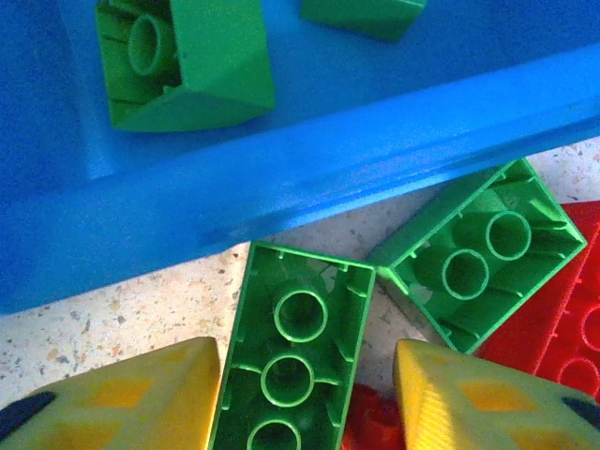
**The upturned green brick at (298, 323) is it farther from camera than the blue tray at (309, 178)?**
yes

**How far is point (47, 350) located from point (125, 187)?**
3.1 in

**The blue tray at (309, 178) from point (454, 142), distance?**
1.0 in

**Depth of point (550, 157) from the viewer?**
4.8 in

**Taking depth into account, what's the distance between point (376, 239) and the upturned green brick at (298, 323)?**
1.5 in

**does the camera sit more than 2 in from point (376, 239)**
yes

